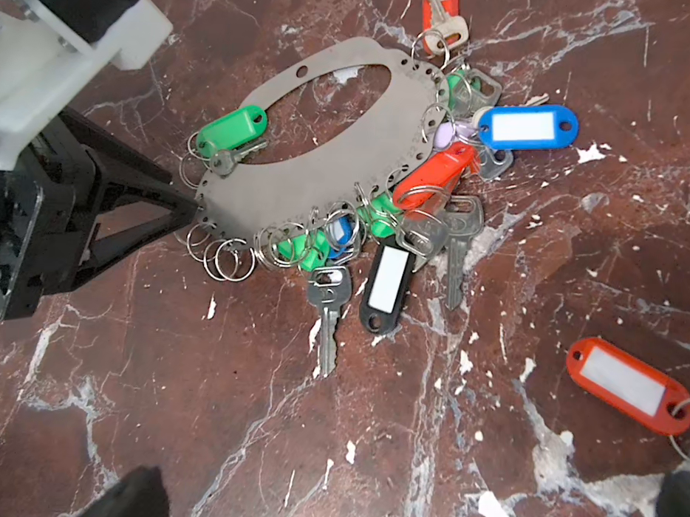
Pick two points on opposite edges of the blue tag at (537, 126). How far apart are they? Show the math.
Actual size ≈ 4.9 cm
Endpoints: (479, 128), (578, 126)
Apparent size = √((578 − 479)² + (128 − 126)²) = 99 px
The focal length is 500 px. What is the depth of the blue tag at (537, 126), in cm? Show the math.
Distance = focal length × actual size / apparent size = 500 × 4.9 / 99 = 24.7 cm
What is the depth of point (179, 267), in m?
0.31
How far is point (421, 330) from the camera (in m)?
0.24
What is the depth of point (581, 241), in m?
0.23
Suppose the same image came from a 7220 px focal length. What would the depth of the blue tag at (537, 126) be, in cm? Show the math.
Distance = focal length × actual size / apparent size = 7220 × 4.9 / 99 = 357.4 cm
